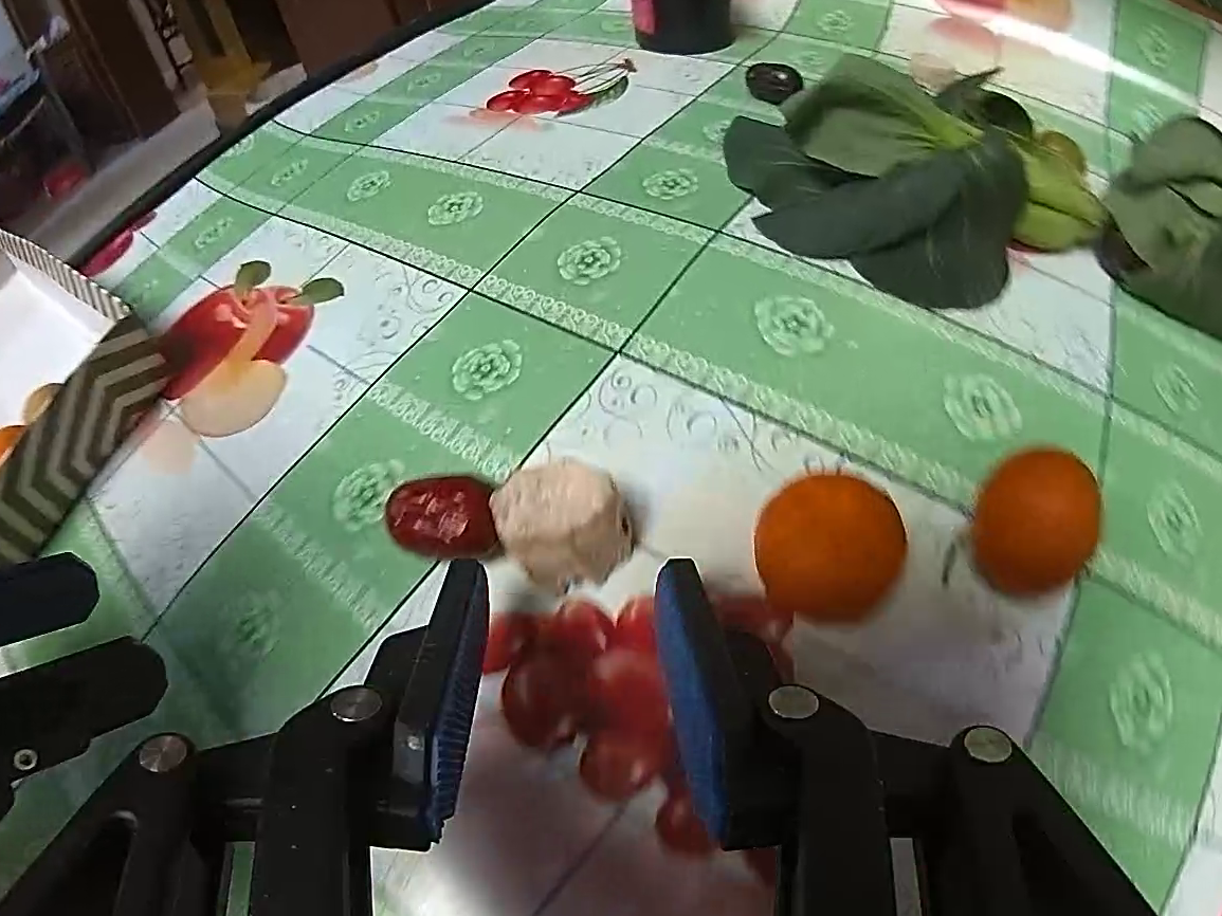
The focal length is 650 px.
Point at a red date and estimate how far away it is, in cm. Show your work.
Pixel: (440, 511)
Endpoints: (438, 475), (444, 561)
Size in pixels = √((444 − 438)² + (561 − 475)²) = 86 px
True size ≈ 2.0 cm
Depth = focal length × true size ÷ size in pixels = 650 × 2.0 ÷ 86 = 15.1 cm
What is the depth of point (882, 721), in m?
0.109
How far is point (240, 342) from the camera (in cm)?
22.1
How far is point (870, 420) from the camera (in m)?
0.153
